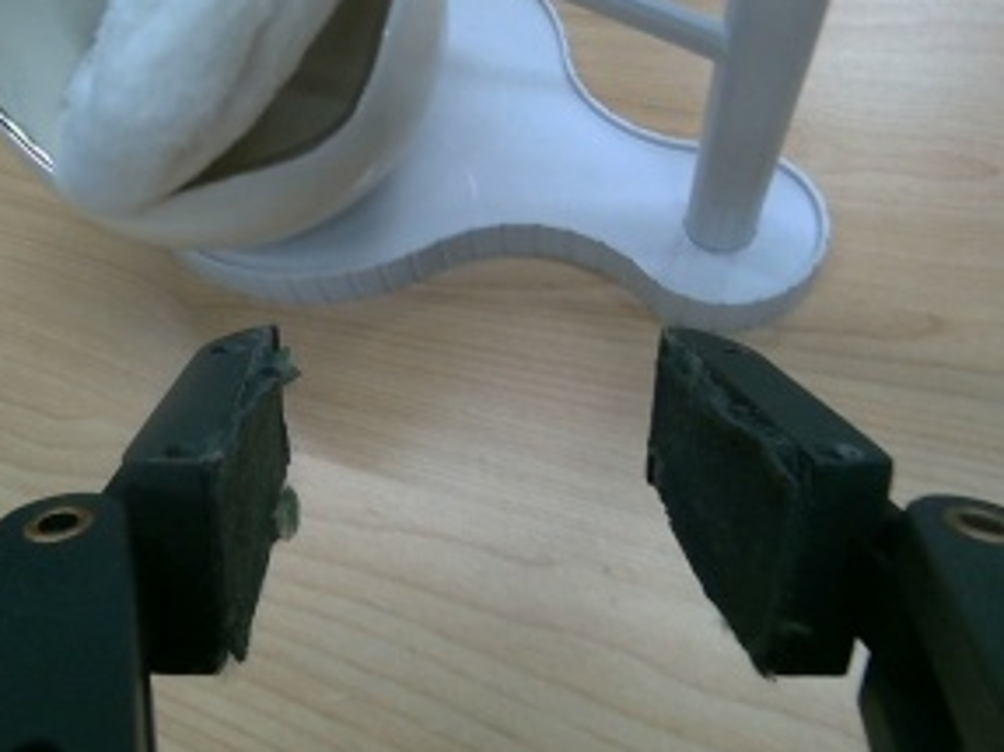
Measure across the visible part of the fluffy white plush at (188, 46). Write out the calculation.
True size ≈ 3.7 cm
Opposite edges: (108, 6), (277, 90)
Size in the image = √((277 − 108)² + (90 − 6)²) = 189 px
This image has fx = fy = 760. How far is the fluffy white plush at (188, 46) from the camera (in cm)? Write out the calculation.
Distance from the camera = focal length × true size ÷ size in the image = 760 × 3.7 ÷ 189 = 14.9 cm
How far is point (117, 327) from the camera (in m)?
0.266
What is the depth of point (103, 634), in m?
0.055
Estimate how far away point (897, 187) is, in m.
0.233
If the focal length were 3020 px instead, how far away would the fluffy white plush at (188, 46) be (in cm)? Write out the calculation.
Distance from the camera = focal length × true size ÷ size in the image = 3020 × 3.7 ÷ 189 = 59.1 cm
